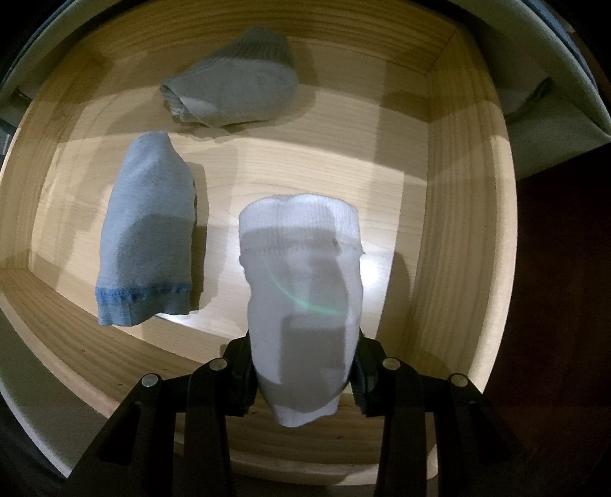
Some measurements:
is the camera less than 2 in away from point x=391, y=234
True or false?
false

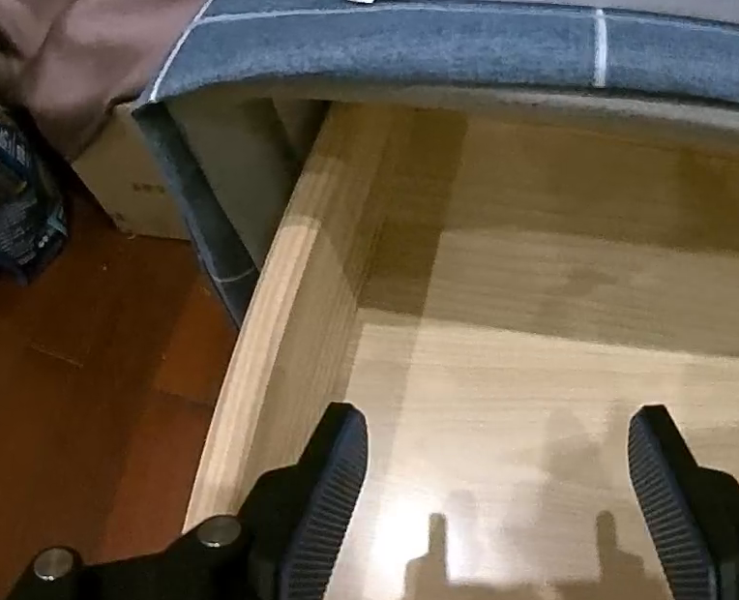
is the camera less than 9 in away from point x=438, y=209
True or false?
false

